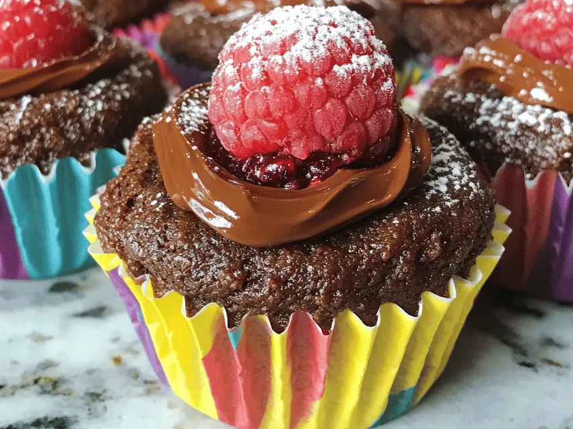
Q: So how far away from us is the yellow cupcake liner at (x=301, y=354) in this picture?
Options: 0.192 m | 0.782 m | 0.387 m
A: 0.192 m
Q: How far is the chocolate cupcake at (x=297, y=235) located from the nutella swirl at (x=274, y=203)?
A: 0.006 m
Q: Kindly provide the distance between the fresh raspberry at (x=304, y=86) and the yellow cupcake liner at (x=301, y=354).
Options: 0.043 m | 0.023 m
A: 0.043 m
Q: farther from camera: the fresh raspberry at (x=304, y=86) than the point at (x=62, y=85)?
Options: Yes | No
A: No
Q: Taking 0.091 m as the threshold, is the chocolate cupcake at (x=297, y=235) beyond it from the camera?
Options: No | Yes
A: Yes
Q: How far into the scene is the nutella swirl at (x=274, y=203), counting from the camera?
Options: 0.280 m | 0.182 m | 0.666 m | 0.432 m
A: 0.182 m
Q: From the point at (x=62, y=85), how far is the point at (x=62, y=125)?
A: 0.008 m
